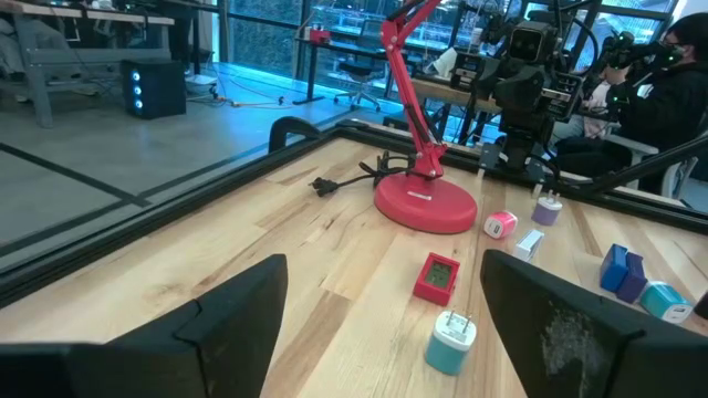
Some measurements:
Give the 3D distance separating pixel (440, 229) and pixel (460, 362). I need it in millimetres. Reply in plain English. The straight-line distance between pixel (440, 229) and pixel (460, 362) is 219 mm.
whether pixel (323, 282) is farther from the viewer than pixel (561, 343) Yes
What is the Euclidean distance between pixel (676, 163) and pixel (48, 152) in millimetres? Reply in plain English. Pixel (676, 163) and pixel (48, 152) are 3088 mm apart.
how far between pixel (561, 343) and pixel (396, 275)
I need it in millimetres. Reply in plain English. Measured point to point, pixel (561, 343) and pixel (396, 275) are 309 mm apart.
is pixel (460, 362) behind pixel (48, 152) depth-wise No
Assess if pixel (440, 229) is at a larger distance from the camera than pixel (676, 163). No
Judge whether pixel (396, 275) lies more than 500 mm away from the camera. No
